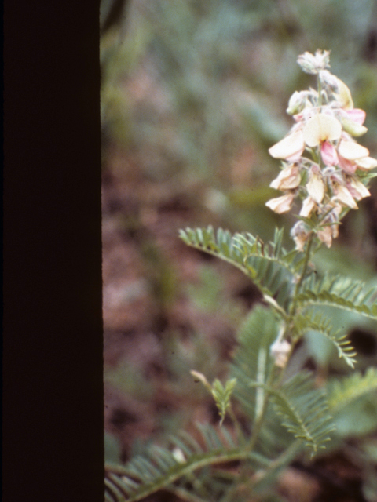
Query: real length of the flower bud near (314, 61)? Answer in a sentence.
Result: My estimate is 1.5 cm.
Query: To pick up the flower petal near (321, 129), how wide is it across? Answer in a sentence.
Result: I'd put it at 1.8 cm.
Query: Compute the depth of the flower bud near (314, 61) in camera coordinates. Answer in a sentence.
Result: I'd estimate 33.8 cm.
